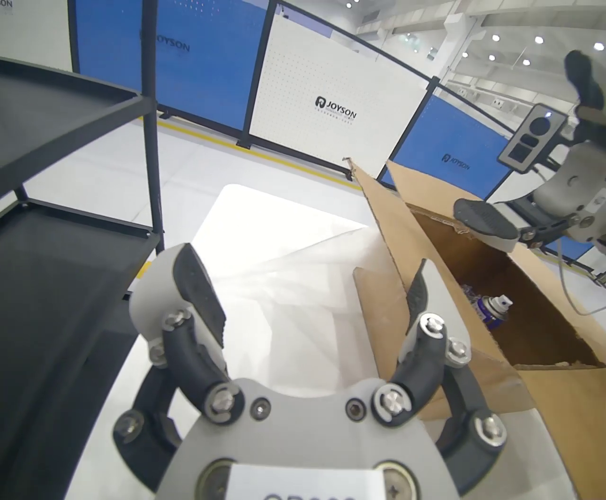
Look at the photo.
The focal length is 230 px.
Q1. Judging from the image, how far is the spot at pixel (285,366) from the spray can at (492,309)? Answer in inches. Tell me briefly.
A1. It comes to 11.9 inches.

Q2. Give me the depth of the spray can at (492,309). Answer in inches. Tell me briefly.
A2. Around 12.5 inches.

Q3. How far off is the spot at pixel (301,439) from the spot at pixel (464,26)? Answer in inches. Tell me briefly.
A3. About 214.3 inches, straight-line.

